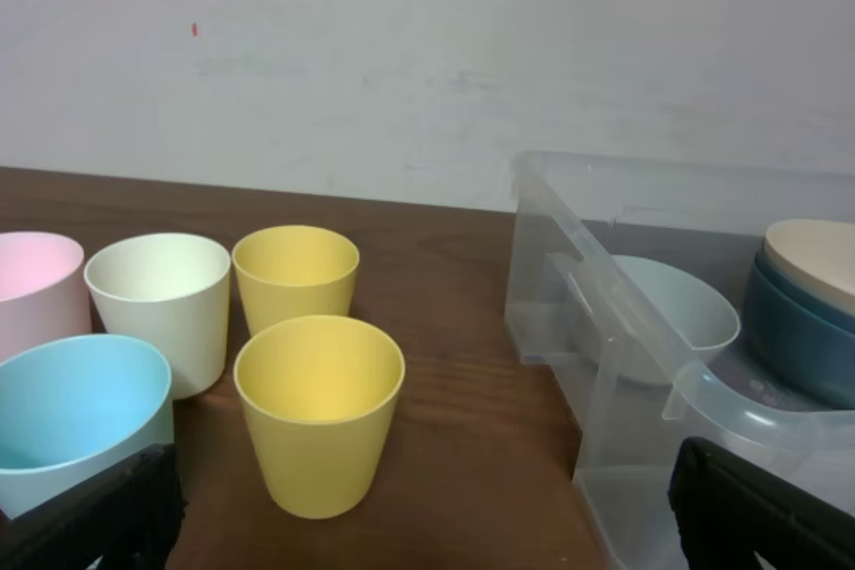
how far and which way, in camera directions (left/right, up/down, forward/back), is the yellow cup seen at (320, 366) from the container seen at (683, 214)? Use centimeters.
left by 26.0 centimeters / down by 9.9 centimeters / back by 12.9 centimeters
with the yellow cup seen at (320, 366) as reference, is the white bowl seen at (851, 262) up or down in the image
up
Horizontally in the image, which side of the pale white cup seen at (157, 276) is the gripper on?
right
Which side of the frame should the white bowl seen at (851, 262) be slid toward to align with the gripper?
left
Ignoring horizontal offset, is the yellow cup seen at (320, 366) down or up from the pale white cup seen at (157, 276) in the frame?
down
